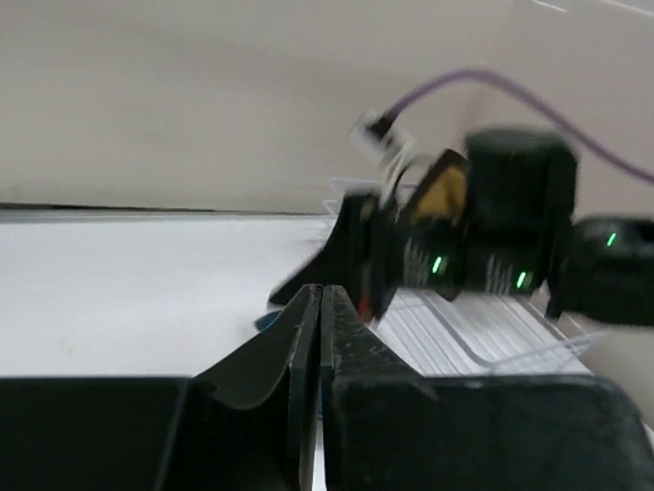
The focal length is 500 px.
In this image, the rack at pixel [476, 331] is behind the spot at [251, 419] by roughly seventy-five centimetres.
In this image, the spot at [104, 311] is behind the spot at [265, 350] by roughly forty-nine centimetres.
In this image, the spot at [1, 83] is behind the spot at [352, 274] by roughly twenty-two centimetres.
Looking through the camera, the spot at [272, 195] is about ninety centimetres away.
